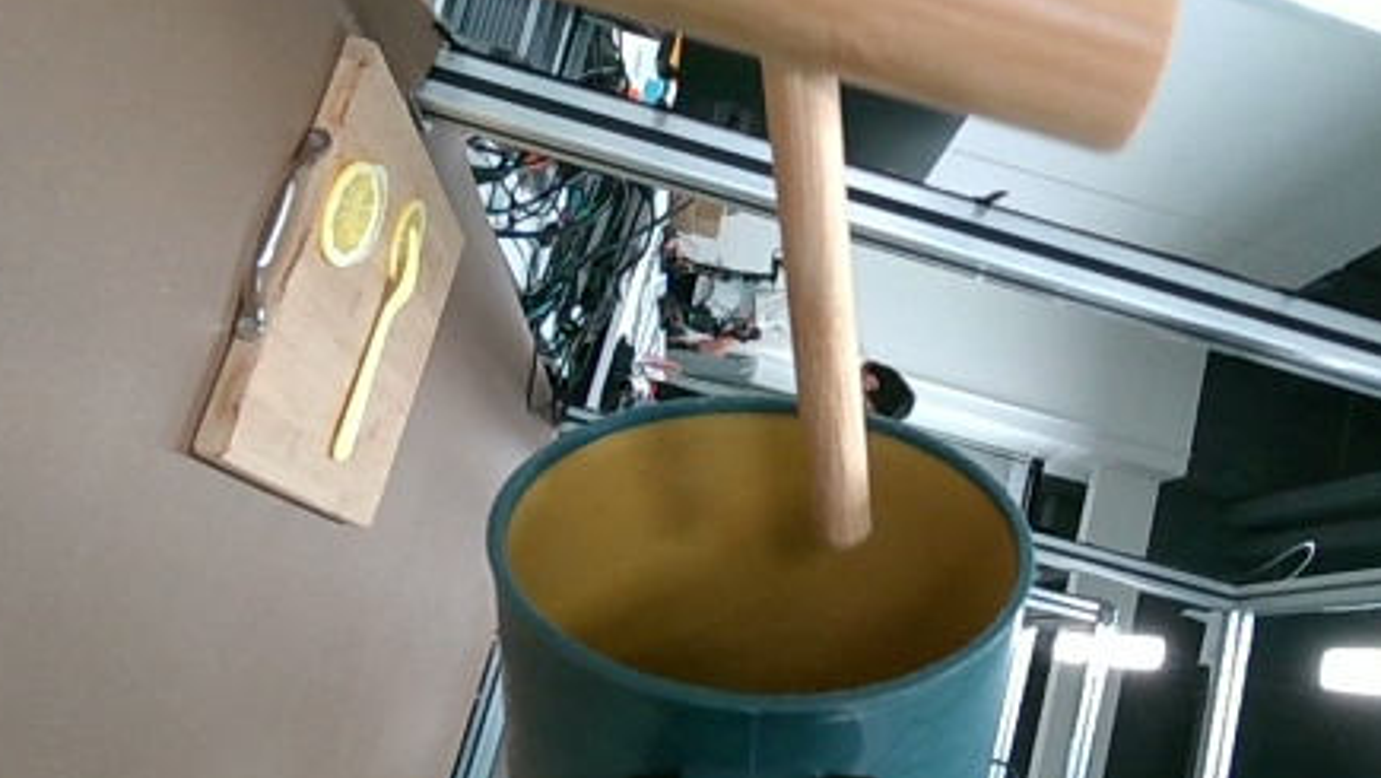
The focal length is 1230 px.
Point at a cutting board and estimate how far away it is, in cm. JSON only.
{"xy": [284, 385], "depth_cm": 66.2}
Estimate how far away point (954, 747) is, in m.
0.159
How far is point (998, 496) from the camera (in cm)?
18.9
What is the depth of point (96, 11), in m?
0.429
